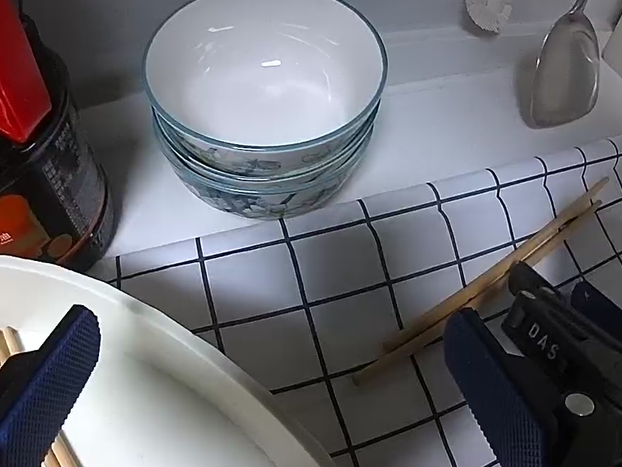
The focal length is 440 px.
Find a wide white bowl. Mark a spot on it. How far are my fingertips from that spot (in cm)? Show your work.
Where the fingertips would meet: at (272, 302), depth ~ 13.1 cm
Wide white bowl: at (262, 76), depth ~ 22.3 cm
Ahead = object depth - fingertip depth = 22.3 - 13.1 = 9.2 cm
Right of the fingertips ~ -0.5 cm
Down from the fingertips ~ -9.3 cm
Total distance = sqrt(ahead**2 + right**2 + down**2) = sqrt(9.2**2 + (-0.5)**2 + (-9.3)**2) = 13.1 cm
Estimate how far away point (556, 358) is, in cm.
12.4
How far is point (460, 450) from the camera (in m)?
0.173
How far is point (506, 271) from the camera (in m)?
0.230
